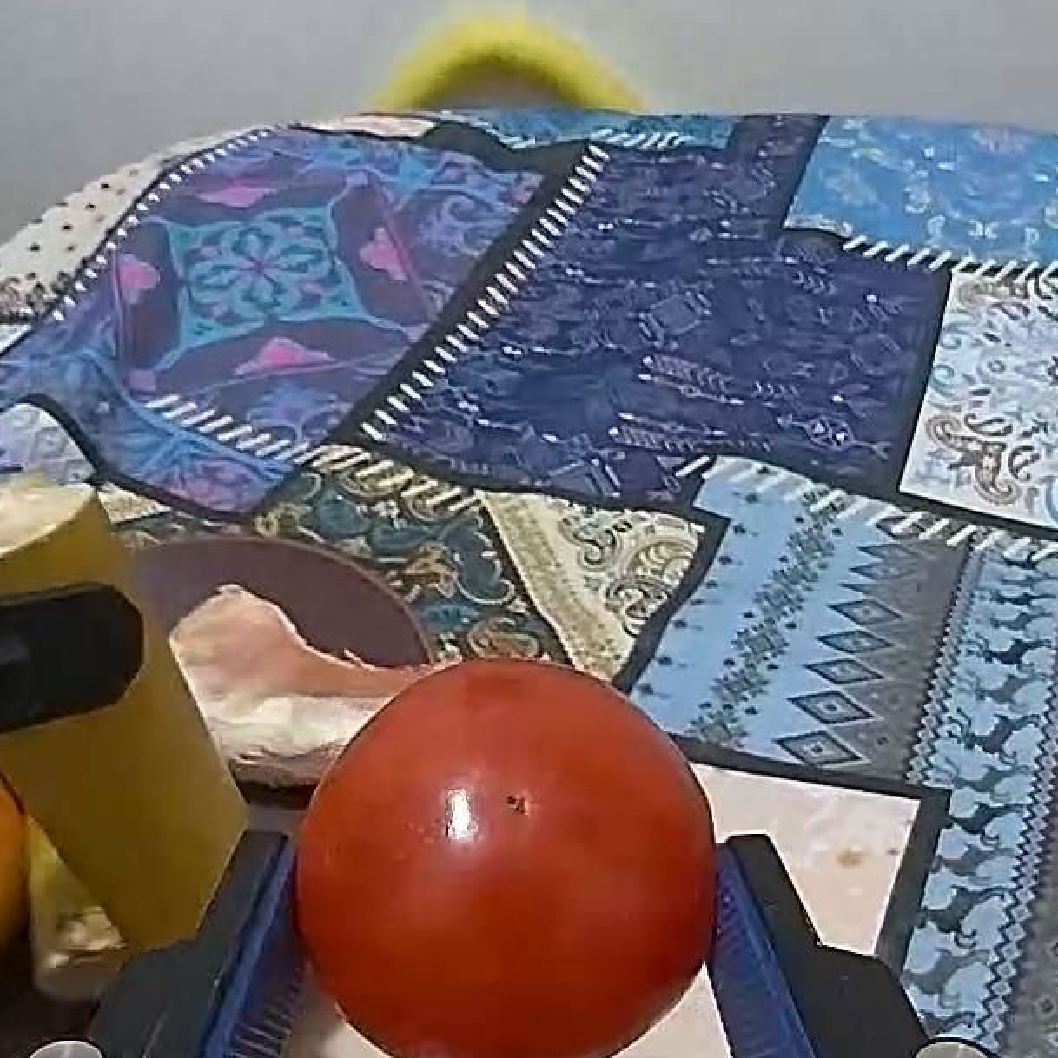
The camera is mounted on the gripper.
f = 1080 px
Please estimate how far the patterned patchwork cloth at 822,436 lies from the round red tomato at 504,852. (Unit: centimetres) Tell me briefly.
Around 31.9 centimetres.
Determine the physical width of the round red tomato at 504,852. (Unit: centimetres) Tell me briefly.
roughly 4.4 centimetres
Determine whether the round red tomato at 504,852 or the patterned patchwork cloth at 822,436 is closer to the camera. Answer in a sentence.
The round red tomato is nearer.
